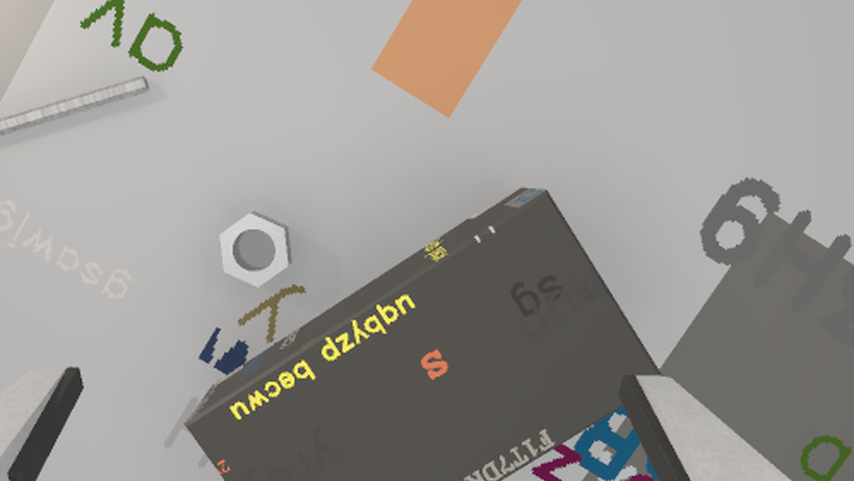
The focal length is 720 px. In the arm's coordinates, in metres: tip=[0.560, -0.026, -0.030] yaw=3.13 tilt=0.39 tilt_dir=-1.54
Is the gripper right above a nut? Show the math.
Nut: at (240, 264)
Where the gripper would land: (356, 317)
Gap right in the image ≈ -0.029 m
Gap up in the image ≈ 0.008 m
Image right, in the arm's axes = (cos(yaw), sin(yaw)) = (cos(3.13), sin(3.13)) = (-1.000, 0.012)
Image up, in the arm's axes = (-sin(yaw), cos(yaw)) = (-0.012, -1.000)
Move = gap right × image right + gap up × image up = -0.029 × (-1.000, 0.012) + 0.008 × (-0.012, -1.000) = (0.029, -0.008) m
New position = tip + move = (0.560, -0.026) + (0.029, -0.008) = (0.589, -0.034) m
Length of the move = √(0.029² + (-0.008)²) = 0.030 m
Lined up (within 0.02 m)? 0.030 ≥ 0.02, so no
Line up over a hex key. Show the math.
Hex key: at (24, 122)
Where the gripper would land: (356, 317)
Gap right in the image ≈ -0.083 m
Gap up in the image ≈ 0.042 m
Image right, in the arm's axes = (cos(yaw), sin(yaw)) = (cos(3.13), sin(3.13)) = (-1.000, 0.012)
Image up, in the arm's axes = (-sin(yaw), cos(yaw)) = (-0.012, -1.000)
Move = gap right × image right + gap up × image up = -0.083 × (-1.000, 0.012) + 0.042 × (-0.012, -1.000) = (0.082, -0.043) m
New position = tip + move = (0.560, -0.026) + (0.082, -0.043) = (0.642, -0.069) m
Length of the move = √(0.082² + (-0.043)²) = 0.093 m
Already lined up (within 0.02 m)? 0.093 ≥ 0.02, so no
